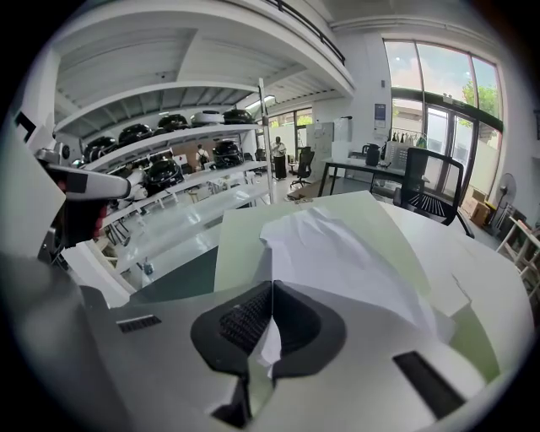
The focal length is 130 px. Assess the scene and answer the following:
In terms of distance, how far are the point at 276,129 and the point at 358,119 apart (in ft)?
12.339

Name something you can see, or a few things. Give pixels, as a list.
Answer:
- pale green folder (245, 245)

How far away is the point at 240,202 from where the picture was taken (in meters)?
1.566

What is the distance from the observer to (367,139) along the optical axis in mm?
3103

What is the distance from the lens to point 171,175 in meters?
0.996

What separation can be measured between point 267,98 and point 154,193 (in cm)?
392.7

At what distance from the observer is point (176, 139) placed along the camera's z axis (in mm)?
1046

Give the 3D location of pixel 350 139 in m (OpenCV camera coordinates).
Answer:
(2.518, -2.503, 3.420)

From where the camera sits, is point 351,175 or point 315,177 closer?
point 351,175

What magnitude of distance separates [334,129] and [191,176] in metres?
4.331

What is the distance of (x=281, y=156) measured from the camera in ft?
15.331

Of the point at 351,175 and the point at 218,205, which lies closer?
the point at 218,205

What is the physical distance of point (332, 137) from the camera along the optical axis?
358.5 cm

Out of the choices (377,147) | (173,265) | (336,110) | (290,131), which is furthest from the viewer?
(290,131)

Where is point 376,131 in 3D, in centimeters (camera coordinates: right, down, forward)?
(312.0, -257.4, 279.2)

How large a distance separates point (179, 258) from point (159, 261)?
355mm

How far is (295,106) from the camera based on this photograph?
4197 mm

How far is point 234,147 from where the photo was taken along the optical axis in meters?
1.424
